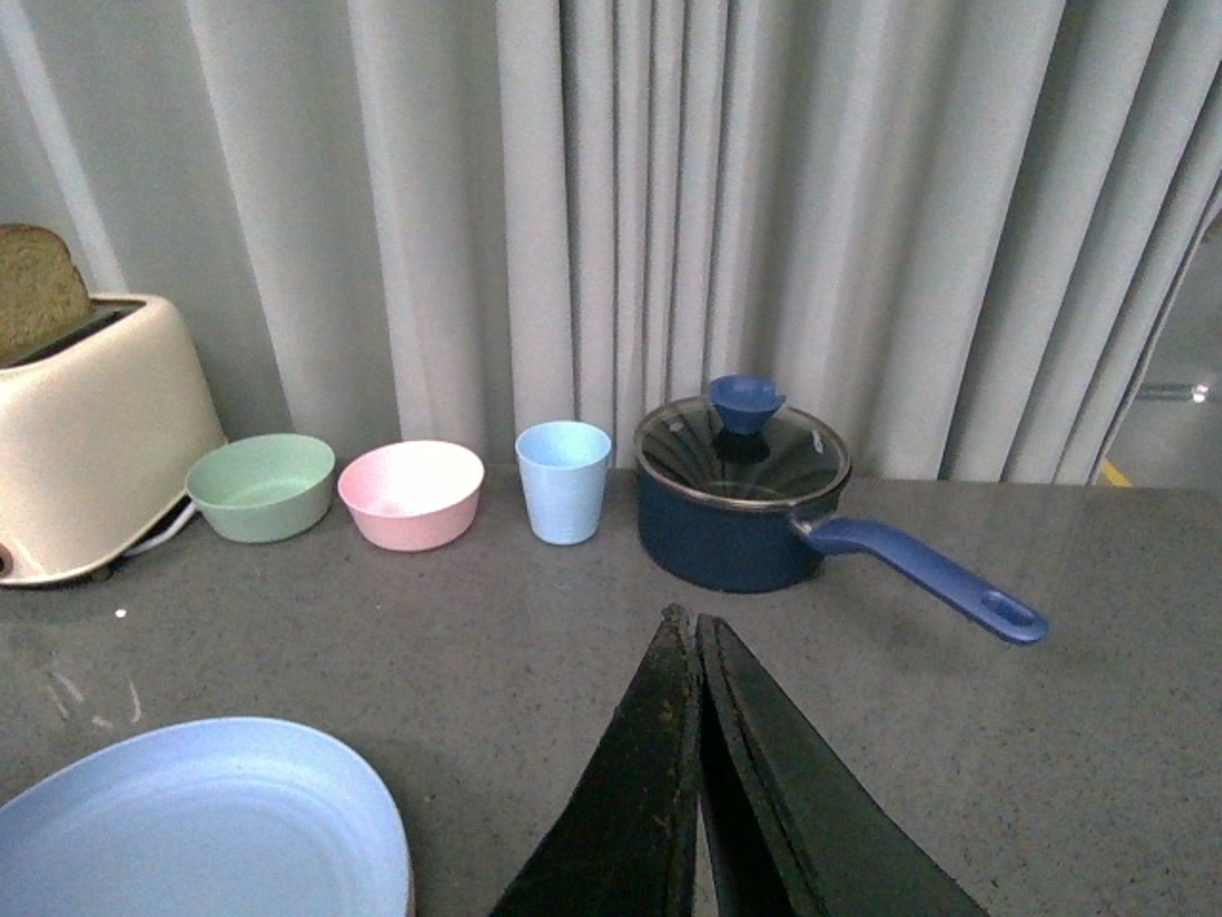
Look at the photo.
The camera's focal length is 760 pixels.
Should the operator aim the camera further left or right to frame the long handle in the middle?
Right
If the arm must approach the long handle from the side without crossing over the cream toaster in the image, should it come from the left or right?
Right
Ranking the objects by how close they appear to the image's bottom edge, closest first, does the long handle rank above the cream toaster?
Yes
